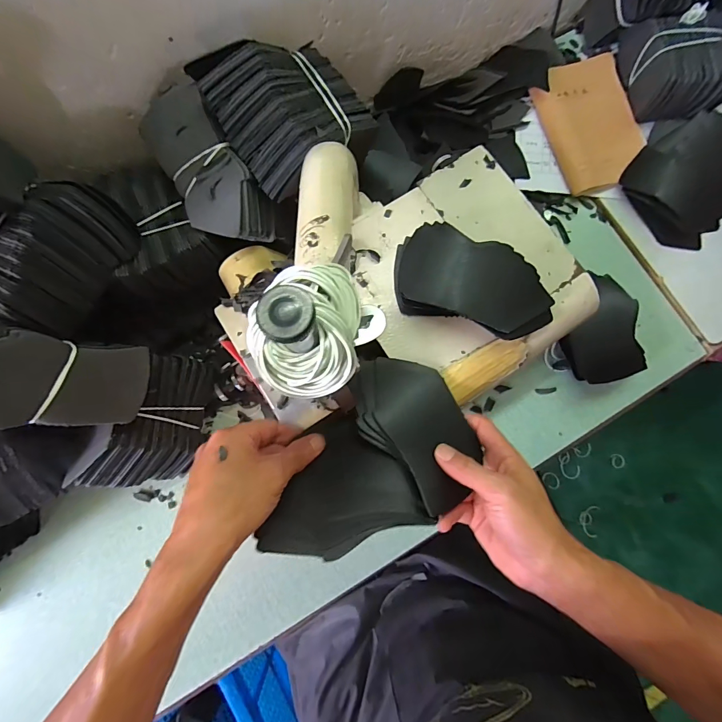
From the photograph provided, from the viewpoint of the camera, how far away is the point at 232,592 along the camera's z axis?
0.476 m

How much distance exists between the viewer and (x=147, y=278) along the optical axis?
1.253 ft

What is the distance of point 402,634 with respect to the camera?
430mm

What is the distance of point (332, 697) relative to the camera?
0.428 m

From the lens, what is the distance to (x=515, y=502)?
0.903ft

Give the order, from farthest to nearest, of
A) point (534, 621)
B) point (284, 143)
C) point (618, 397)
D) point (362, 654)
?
1. point (618, 397)
2. point (362, 654)
3. point (534, 621)
4. point (284, 143)

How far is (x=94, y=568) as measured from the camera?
1.570 ft

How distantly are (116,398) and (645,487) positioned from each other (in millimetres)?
1611

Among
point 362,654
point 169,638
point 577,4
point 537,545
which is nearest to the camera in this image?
point 169,638

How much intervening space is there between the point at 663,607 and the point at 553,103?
0.643m

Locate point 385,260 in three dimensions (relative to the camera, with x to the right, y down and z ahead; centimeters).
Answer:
(2.7, -10.5, 37.5)

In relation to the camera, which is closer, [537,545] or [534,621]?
[537,545]

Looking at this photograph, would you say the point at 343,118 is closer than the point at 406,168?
Yes

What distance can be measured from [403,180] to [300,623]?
57.1 centimetres

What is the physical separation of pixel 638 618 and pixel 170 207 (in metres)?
0.545

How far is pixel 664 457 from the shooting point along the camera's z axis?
4.264 ft

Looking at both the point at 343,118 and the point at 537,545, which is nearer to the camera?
the point at 537,545

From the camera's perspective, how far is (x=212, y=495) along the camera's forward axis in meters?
0.261

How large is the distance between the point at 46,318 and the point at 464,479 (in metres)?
0.381

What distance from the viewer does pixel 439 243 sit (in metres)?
0.345

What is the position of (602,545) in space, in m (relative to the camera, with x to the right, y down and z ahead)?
(0.827, 0.620, 1.258)

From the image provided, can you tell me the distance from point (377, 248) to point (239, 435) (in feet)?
0.741

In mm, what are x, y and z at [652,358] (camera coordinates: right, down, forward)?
(417, -6, 509)
